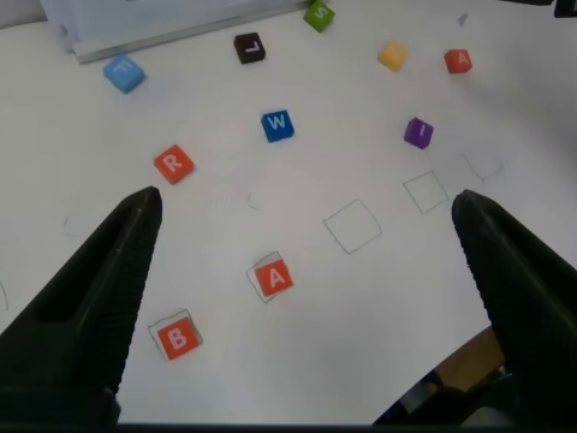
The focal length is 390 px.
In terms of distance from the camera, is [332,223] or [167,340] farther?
[332,223]

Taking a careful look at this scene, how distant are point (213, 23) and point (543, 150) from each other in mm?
503

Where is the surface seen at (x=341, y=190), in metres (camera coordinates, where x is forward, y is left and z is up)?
(0.465, -0.063, 0.031)

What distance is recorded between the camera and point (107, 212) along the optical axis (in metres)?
0.380

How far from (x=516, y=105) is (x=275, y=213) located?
423 millimetres

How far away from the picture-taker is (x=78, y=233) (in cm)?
36.8

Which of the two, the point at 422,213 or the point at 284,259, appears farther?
the point at 422,213

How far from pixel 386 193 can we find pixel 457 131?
0.155 m

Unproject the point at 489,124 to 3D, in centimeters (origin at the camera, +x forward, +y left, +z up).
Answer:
(56.5, -28.9, 13.2)

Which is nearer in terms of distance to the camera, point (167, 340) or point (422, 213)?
point (167, 340)

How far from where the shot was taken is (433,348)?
44.9 centimetres

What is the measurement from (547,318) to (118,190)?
0.385 metres

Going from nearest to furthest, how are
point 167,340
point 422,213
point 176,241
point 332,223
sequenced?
point 167,340
point 176,241
point 332,223
point 422,213

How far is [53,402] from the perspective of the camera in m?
0.061

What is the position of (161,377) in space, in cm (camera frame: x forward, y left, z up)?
(35.8, 11.9, -15.0)

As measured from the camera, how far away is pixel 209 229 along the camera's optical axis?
0.407m

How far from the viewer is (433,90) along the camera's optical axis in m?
0.548

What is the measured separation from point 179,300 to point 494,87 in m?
0.540

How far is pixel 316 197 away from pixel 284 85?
14.6cm

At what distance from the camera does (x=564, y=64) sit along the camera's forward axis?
650 millimetres

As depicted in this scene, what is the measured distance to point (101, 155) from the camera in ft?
1.286

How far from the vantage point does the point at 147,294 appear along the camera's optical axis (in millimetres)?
373

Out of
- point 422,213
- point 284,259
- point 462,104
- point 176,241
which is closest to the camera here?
point 176,241
